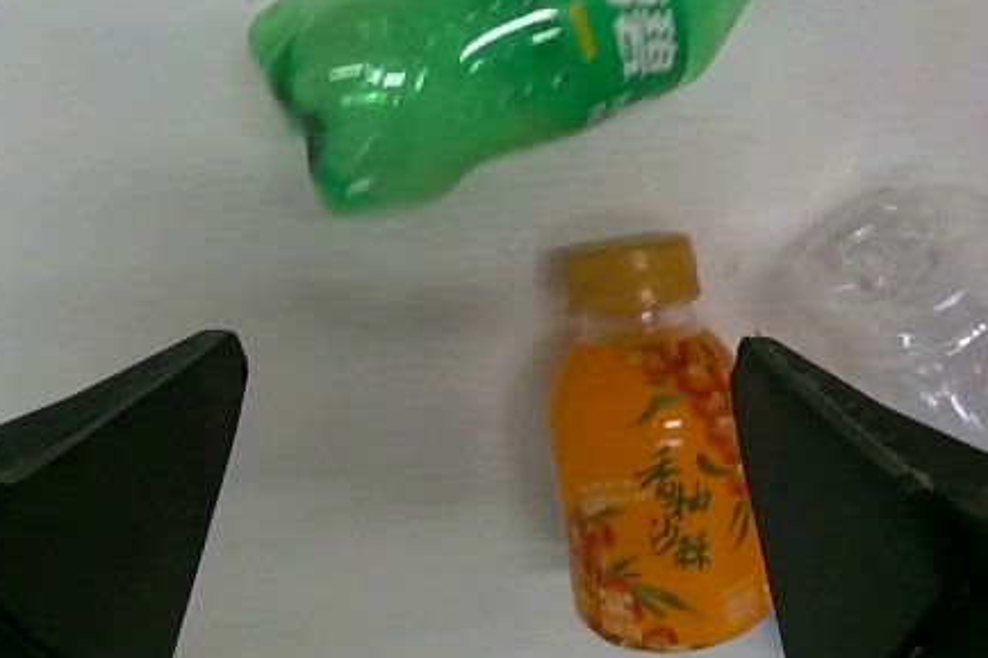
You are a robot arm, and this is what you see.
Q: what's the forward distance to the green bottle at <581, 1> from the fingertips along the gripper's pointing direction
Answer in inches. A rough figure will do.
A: Looks like 4 inches.
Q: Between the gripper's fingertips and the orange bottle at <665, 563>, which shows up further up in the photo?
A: In the photo, the gripper's fingertips appear further up.
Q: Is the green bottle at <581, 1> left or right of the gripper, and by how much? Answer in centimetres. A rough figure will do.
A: My estimate is 2 centimetres to the right.
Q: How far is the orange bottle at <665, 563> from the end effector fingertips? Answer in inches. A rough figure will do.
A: That's about 5 inches.
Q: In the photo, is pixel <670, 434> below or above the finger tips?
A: Pixel <670, 434> appears below the finger tips in the photo.
